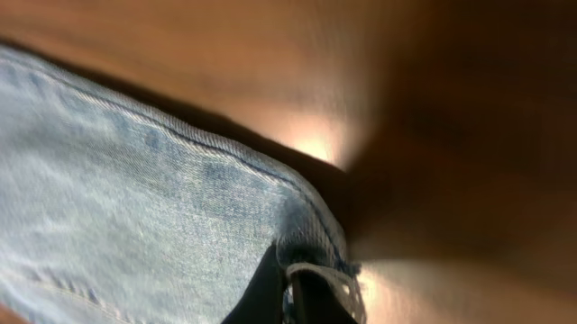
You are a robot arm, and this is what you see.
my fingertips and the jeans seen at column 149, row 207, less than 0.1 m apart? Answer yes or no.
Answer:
Yes.
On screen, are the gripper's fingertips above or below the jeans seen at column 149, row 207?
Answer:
Below.
